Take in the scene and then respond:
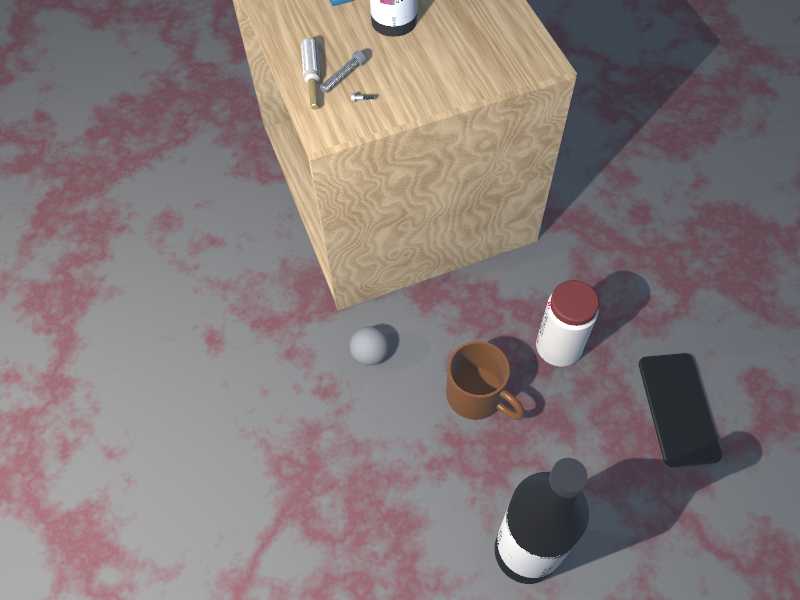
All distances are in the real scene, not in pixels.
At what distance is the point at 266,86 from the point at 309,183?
15.7 centimetres

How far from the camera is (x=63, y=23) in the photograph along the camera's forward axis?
54.52 inches

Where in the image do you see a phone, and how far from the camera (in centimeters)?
(679, 410), 100.1 centimeters

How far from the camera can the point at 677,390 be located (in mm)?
1015

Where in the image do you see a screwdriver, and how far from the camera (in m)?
(311, 69), 0.850 m

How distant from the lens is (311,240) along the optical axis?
1.139m

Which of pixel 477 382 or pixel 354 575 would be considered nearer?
pixel 354 575

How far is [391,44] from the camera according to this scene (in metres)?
0.891

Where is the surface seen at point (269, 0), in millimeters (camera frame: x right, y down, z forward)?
(-154, -355, 930)

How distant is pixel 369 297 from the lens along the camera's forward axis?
1094mm

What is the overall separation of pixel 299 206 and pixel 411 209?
0.272 metres

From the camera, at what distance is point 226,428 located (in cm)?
101.0

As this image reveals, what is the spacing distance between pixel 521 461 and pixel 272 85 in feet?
2.154

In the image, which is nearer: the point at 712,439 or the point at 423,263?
the point at 712,439

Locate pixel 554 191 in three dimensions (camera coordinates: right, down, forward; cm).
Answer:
(23.3, -16.4, 118.4)

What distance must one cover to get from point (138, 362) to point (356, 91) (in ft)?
1.575

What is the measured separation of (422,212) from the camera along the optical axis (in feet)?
3.174

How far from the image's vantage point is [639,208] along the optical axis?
1166mm

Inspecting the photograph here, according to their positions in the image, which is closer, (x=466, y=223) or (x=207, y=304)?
(x=466, y=223)
